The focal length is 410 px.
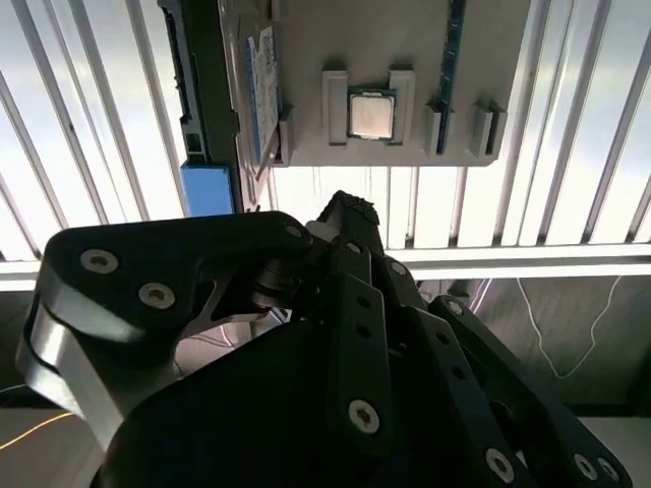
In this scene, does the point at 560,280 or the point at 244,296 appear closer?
the point at 244,296

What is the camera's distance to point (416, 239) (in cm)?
37.0

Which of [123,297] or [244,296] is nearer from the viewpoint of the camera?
[123,297]

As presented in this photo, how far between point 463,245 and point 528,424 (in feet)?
0.966

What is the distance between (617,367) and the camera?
5.408 ft

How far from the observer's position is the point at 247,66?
17.9 centimetres

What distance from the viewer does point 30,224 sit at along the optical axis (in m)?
0.374

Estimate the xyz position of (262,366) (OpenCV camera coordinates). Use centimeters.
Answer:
(-1.1, 2.3, 7.3)

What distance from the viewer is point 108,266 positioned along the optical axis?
72 mm

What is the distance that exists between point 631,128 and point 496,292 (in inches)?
48.61

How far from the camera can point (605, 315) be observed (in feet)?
4.898

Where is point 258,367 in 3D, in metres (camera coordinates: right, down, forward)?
(-0.012, 0.023, 0.073)

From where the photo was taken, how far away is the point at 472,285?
1437mm

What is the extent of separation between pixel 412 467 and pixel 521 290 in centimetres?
155.1

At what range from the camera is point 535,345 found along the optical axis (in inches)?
62.24

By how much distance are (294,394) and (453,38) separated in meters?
0.264

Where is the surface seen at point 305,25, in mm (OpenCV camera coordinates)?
(-12, -146, 271)

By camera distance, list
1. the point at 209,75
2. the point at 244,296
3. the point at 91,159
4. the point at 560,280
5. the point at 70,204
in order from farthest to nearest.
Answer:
the point at 560,280 > the point at 70,204 > the point at 91,159 > the point at 209,75 > the point at 244,296

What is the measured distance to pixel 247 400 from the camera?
66 millimetres

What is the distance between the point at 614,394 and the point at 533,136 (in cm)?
194.0

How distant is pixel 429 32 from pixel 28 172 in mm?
345

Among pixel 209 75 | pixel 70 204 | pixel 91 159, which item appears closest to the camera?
pixel 209 75

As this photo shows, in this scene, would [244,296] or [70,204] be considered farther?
[70,204]
